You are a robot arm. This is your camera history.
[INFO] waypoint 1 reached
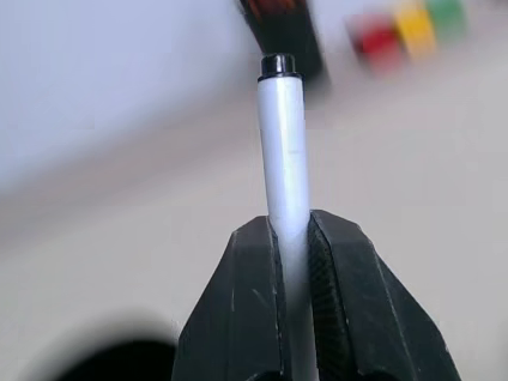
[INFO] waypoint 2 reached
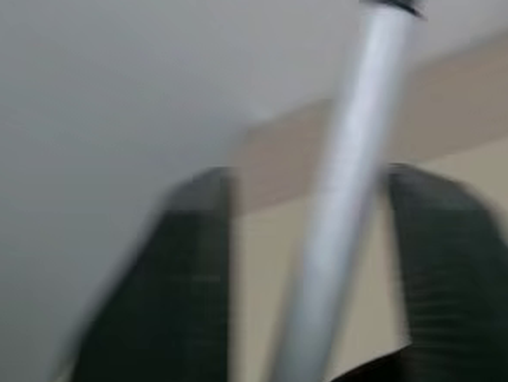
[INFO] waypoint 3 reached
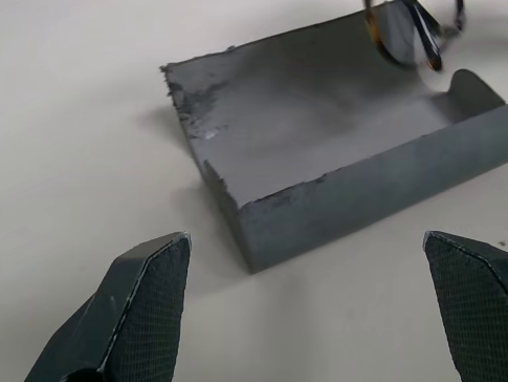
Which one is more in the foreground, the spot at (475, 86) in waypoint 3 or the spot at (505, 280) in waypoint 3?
spot at (505, 280) in waypoint 3

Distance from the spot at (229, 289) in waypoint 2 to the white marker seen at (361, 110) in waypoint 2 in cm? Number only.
4.2

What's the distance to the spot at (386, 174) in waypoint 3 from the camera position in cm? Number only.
18.5

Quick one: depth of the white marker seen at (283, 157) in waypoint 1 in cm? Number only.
9.7

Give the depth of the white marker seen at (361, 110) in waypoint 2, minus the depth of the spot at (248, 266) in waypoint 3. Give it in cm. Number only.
-8.0

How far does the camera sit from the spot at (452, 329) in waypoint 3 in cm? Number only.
8.7

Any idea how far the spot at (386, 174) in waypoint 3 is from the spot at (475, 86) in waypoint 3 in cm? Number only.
8.9

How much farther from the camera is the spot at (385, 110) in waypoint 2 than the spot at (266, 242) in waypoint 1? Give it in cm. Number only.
2.1

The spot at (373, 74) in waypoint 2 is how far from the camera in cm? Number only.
10.4

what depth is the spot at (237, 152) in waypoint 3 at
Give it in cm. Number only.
22.4

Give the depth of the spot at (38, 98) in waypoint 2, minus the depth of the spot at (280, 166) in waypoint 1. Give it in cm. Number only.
74.0

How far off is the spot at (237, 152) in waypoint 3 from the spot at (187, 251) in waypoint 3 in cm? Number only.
12.8

